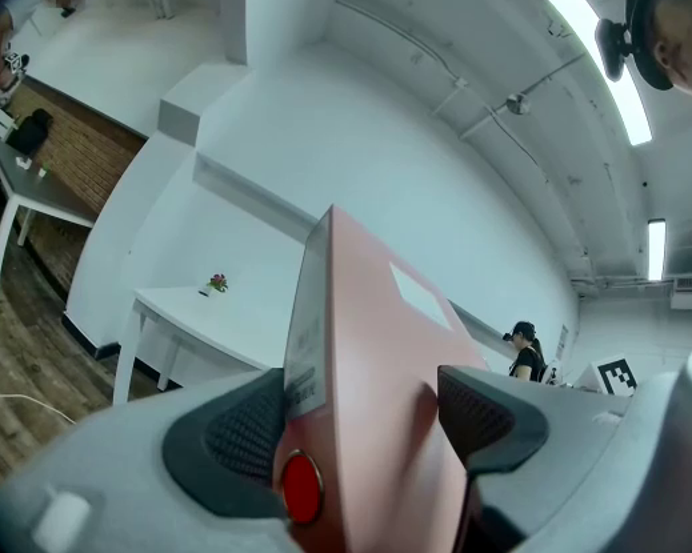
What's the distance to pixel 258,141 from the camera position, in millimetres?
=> ~1186 millimetres
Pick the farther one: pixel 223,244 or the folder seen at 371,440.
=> pixel 223,244
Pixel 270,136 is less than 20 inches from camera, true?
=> no
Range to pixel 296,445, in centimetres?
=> ~6.4 centimetres
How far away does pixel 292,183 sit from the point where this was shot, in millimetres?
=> ~1244 millimetres
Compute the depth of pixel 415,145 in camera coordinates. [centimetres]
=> ~153.6 centimetres
